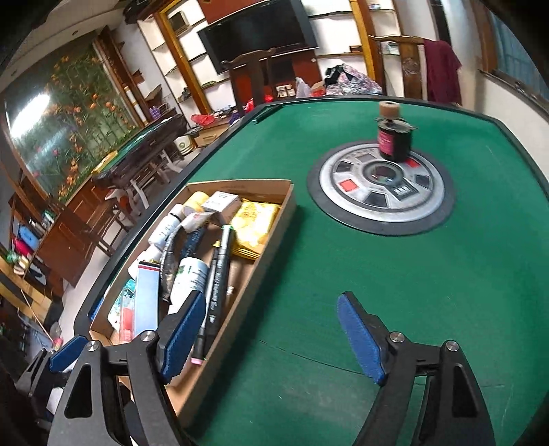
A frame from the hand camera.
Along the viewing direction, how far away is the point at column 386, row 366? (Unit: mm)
57

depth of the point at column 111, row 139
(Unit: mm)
2107

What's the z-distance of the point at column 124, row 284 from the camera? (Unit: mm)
254

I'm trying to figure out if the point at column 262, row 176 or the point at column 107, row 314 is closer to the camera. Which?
point at column 107, row 314

